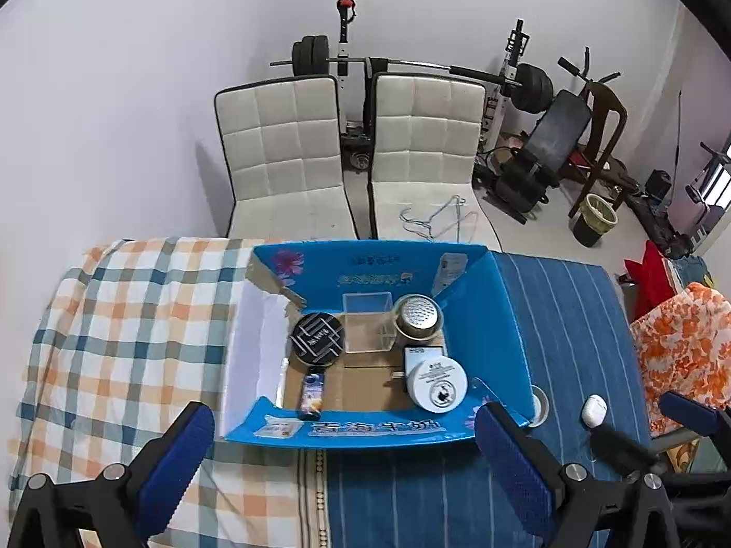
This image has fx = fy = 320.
i need the depth for the perforated metal cup @ (417, 314)
1: 433 mm
2: 925 mm
3: 202 mm
1
Could you work out the distance between the blue cardboard box @ (289, 282) and the perforated metal cup @ (417, 314)?
1: 887 mm
2: 93 mm
3: 418 mm
4: 197 mm
4
Determine the physical width of the perforated metal cup @ (417, 314).
1: 69 mm
2: 18 mm
3: 35 mm
4: 9 mm
1
